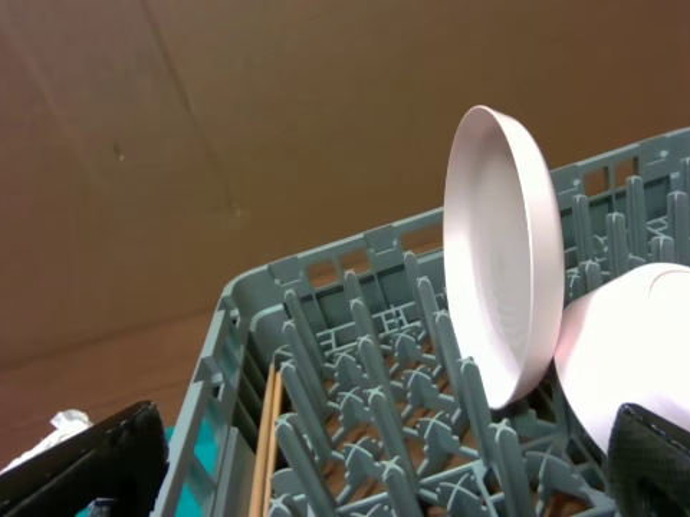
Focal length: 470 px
**Could you tell me how far to the left or right the plate @ [500, 259] is from the fingers (cm)?**
Right: 8.0 cm.

**The gripper needs to line up with the dish rack @ [325, 266]; what side-to-side move does that take (cm)?**
Left: 5.9 cm.

**Would the gripper still be short of the dish rack @ [325, 266] after advancing 80 cm in the direction it points? Return a boolean.**
False

**fingertips to the plate @ [500, 259], forward component along the gripper's axis only (cm)?**
22.9 cm.

